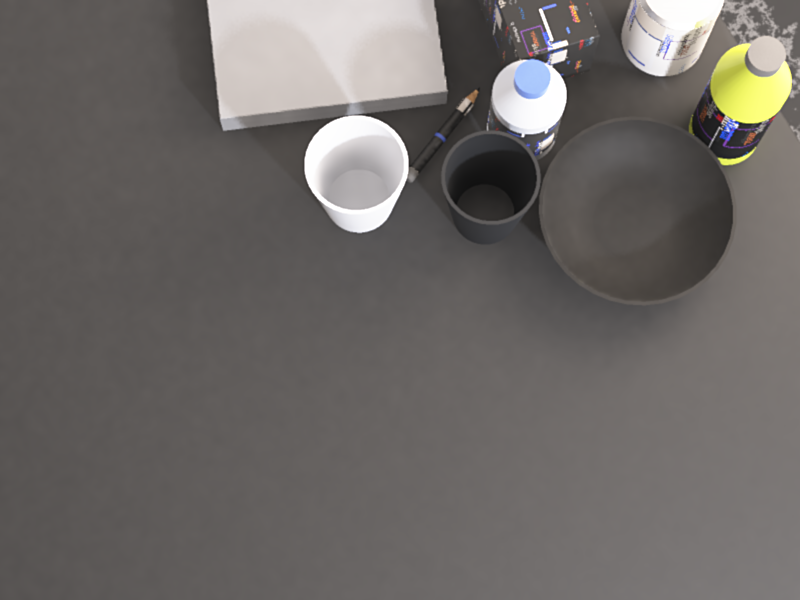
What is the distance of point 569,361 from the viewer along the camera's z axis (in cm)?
141.3

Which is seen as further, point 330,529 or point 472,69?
point 472,69

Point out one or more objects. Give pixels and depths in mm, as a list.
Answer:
- cup (356, 171): 1451 mm
- bowl (637, 210): 1443 mm

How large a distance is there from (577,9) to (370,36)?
0.185 metres

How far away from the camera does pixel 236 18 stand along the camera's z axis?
1459 millimetres

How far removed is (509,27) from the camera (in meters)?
1.405

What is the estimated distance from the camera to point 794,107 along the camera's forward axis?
7.507 feet

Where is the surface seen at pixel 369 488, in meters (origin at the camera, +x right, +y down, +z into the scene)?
(-0.026, 0.159, 1.385)

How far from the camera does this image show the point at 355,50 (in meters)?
1.451

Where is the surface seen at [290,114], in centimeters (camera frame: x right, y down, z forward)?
(-9.6, -16.3, 144.7)

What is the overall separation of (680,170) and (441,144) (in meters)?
0.211

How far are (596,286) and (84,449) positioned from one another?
1.500 feet

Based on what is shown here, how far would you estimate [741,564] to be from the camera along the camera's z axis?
4.494ft

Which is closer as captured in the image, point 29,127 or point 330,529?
point 330,529

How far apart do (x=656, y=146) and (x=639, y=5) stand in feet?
0.421

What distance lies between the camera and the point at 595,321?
142.2 cm

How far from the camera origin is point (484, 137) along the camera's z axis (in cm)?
136.5
